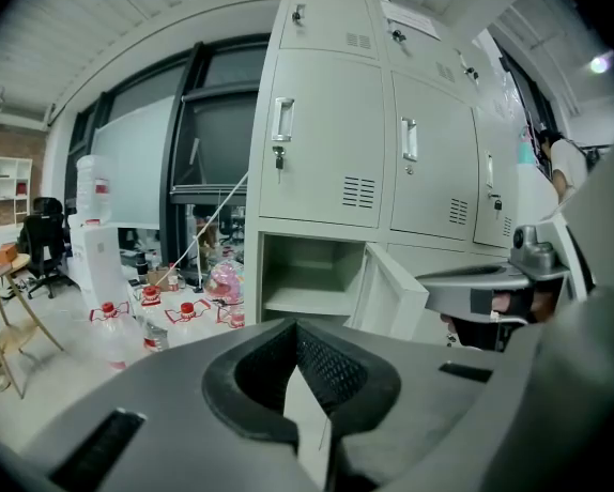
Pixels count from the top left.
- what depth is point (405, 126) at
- I'd estimate 29.3 cm.
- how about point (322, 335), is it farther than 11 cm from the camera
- no
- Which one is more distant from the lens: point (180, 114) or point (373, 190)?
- point (180, 114)
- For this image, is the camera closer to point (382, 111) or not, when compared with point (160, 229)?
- yes
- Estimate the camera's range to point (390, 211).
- About 33.3 cm from the camera.
